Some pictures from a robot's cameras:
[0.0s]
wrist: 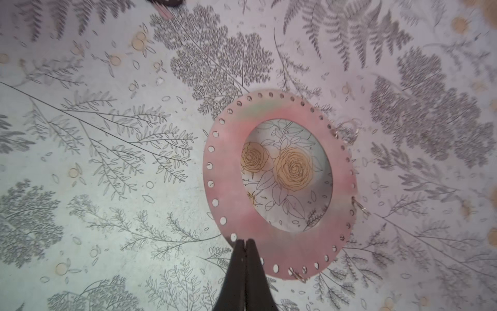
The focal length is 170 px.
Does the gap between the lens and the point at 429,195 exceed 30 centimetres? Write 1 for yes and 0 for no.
0
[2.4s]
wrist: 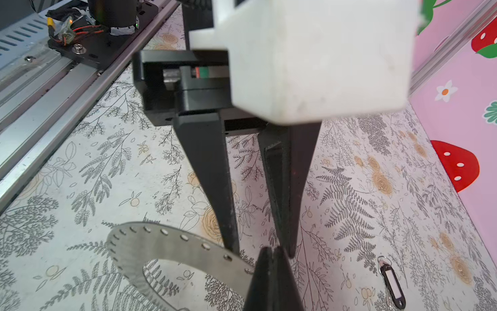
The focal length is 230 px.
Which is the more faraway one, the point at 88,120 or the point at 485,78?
point at 485,78
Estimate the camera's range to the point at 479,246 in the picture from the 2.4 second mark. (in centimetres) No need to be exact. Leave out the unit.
41
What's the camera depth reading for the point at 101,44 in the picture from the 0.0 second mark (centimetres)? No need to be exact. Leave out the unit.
15
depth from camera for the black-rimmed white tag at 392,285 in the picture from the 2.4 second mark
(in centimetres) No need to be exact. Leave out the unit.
30
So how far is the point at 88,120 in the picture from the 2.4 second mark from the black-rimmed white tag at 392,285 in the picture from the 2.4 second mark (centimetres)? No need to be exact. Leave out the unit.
43
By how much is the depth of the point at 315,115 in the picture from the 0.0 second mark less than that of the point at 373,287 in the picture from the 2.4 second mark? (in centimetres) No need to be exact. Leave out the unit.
12
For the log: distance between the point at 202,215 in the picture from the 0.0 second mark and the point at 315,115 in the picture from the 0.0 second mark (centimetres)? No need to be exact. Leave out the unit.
14
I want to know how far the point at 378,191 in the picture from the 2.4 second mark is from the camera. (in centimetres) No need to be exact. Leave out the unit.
39
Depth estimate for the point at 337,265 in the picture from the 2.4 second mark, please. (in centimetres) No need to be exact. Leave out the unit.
29
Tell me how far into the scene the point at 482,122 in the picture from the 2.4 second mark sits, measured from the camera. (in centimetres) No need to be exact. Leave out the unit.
49
